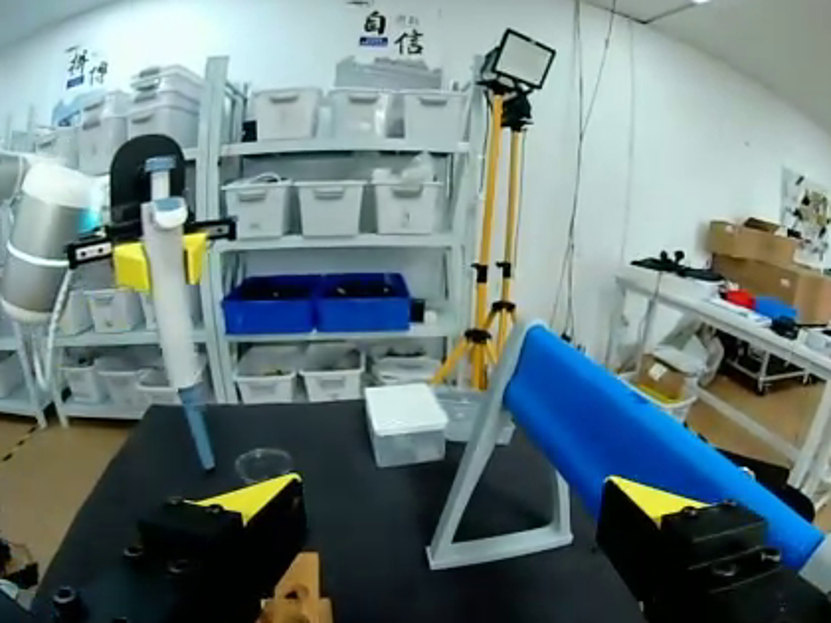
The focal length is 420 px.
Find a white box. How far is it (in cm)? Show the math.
Position in the image: (404, 418)
Opposite edges: (369, 428), (448, 420)
Size in the image = √((448 − 369)² + (428 − 420)²) = 79 px
Real size ≈ 10.9 cm
Depth = focal length × real size / size in the image = 420 × 10.9 / 79 = 57.9 cm
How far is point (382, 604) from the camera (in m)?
0.342
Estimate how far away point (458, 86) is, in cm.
206.3
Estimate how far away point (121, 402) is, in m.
1.643
